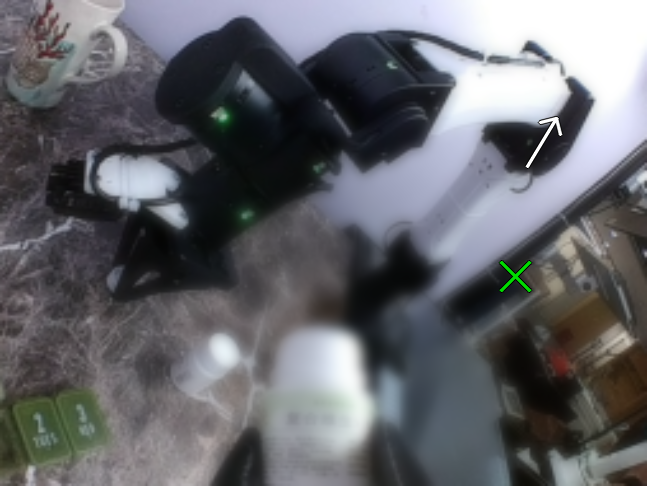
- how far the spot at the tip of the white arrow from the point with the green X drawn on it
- 57.9 centimetres
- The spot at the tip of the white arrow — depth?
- 33.8 centimetres
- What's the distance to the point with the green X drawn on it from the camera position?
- 84.1 centimetres
